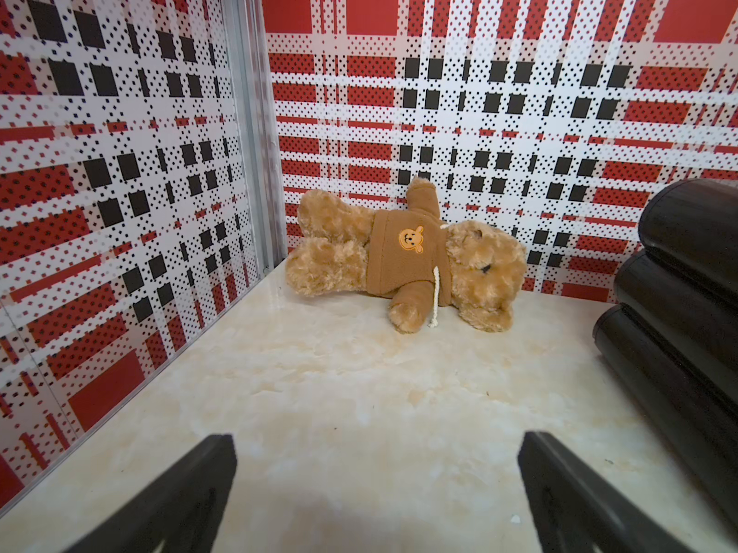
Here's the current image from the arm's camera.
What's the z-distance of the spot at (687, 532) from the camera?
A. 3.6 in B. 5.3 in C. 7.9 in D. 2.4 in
C
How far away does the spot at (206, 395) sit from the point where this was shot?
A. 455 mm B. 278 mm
B
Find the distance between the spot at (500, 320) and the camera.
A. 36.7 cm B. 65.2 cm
A
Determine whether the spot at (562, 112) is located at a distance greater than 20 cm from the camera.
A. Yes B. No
A
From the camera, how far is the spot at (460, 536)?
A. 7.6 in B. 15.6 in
A
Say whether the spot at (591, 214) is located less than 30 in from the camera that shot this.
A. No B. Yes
B
